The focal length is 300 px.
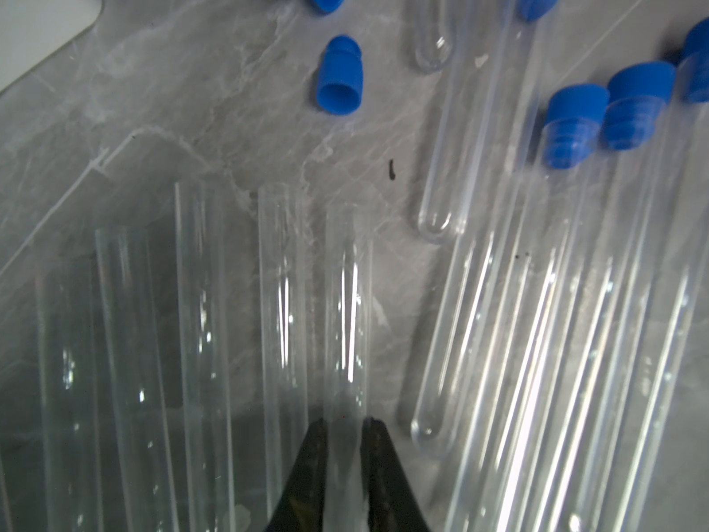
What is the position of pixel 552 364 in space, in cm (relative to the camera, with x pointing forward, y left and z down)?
(9.9, -6.6, 3.1)

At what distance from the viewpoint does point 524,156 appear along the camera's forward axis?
103mm

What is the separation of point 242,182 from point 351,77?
2.04 inches

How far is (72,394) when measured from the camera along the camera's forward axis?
0.375 feet

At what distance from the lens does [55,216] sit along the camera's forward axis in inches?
4.66

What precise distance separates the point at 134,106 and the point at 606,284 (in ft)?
0.602

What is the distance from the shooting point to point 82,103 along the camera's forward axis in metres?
0.119

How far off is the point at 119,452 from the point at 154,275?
0.210 ft

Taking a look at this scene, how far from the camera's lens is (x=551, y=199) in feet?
0.333

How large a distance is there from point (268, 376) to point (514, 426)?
0.086 meters

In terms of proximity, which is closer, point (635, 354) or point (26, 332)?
point (635, 354)

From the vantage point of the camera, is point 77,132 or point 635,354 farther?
point 77,132

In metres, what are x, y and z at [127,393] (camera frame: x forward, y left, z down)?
(0.112, 0.086, 0.045)

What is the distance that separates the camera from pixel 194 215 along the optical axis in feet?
0.371

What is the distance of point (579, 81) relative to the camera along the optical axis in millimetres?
103

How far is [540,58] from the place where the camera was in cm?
10.4
